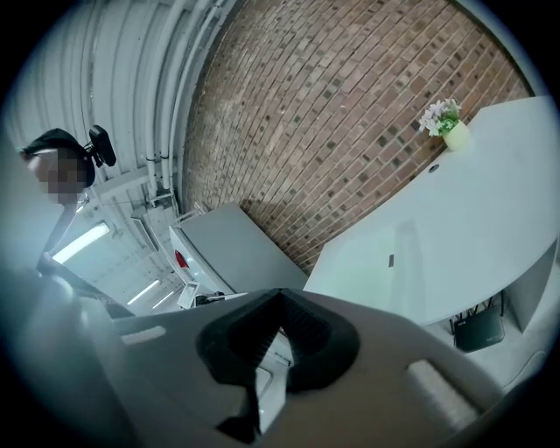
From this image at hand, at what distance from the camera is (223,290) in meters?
0.675

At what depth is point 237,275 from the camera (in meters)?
0.769

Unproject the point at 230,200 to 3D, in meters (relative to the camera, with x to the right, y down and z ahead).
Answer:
(-0.476, -0.220, 1.226)

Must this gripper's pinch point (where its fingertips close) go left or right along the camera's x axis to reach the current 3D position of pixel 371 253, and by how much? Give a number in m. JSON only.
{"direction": "right", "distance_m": 0.318}

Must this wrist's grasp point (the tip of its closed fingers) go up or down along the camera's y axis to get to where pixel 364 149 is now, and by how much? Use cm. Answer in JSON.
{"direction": "up", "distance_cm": 41.7}

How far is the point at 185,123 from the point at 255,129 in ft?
3.440

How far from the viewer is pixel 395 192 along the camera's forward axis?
53.9 cm

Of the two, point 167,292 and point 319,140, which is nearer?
point 319,140

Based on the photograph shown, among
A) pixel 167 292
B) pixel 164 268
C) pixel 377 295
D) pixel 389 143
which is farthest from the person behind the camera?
pixel 167 292

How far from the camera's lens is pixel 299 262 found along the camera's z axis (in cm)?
113.0

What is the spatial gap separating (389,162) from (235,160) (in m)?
1.021

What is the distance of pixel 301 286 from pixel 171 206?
7.318 feet

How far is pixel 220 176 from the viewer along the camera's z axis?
1.143m

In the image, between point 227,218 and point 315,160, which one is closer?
point 315,160

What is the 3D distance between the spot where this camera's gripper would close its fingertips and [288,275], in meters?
0.922

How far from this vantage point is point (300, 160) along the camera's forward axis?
28.72 inches

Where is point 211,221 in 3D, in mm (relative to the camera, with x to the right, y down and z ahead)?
(-486, -12, 879)

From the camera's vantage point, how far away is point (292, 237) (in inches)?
40.87

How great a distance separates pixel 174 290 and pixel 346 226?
533.8 cm

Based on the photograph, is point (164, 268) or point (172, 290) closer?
point (164, 268)

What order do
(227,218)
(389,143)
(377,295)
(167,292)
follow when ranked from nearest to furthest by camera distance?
(377,295)
(389,143)
(227,218)
(167,292)

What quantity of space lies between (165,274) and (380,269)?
501.5 centimetres

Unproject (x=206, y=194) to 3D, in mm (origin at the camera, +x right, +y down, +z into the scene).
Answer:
(-847, -336, 1410)

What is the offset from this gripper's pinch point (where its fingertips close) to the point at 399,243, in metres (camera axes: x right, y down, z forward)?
(0.358, 0.006, 0.203)

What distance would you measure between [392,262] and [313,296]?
33.5 centimetres

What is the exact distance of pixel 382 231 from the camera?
0.428 m

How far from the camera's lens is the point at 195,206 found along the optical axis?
1.474 metres
